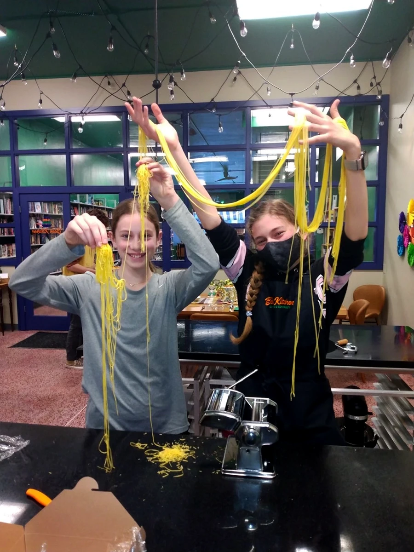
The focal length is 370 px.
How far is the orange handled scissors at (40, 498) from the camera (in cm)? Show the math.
Opposite edges: (27, 489), (49, 504)
Physical size across the view ≈ 6.4 cm
Apparent size = √((49 - 27)² + (504 - 489)²) = 27 px
Depth = focal length × physical size / apparent size = 370 × 6.4 / 27 = 87.7 cm
